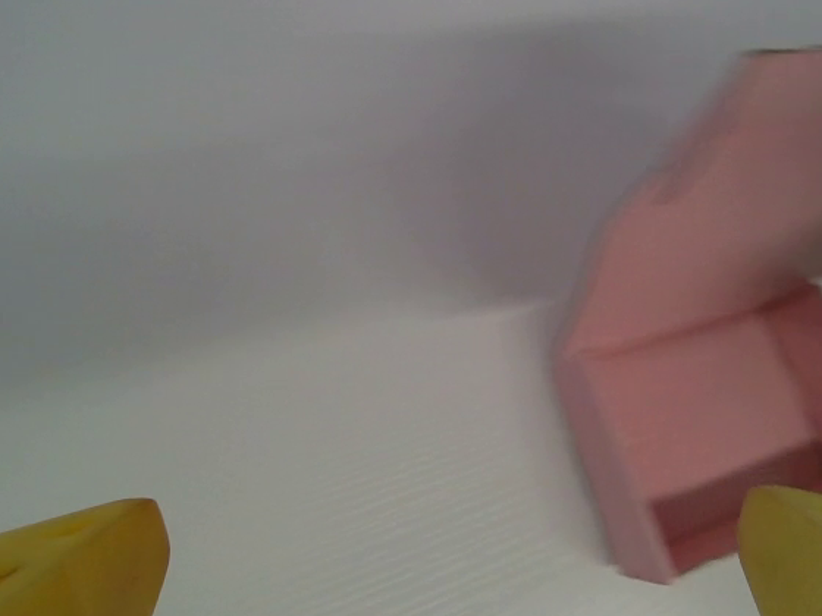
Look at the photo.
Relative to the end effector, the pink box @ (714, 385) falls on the right.
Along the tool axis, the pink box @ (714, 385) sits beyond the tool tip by 201mm.
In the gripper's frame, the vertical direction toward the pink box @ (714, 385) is down.
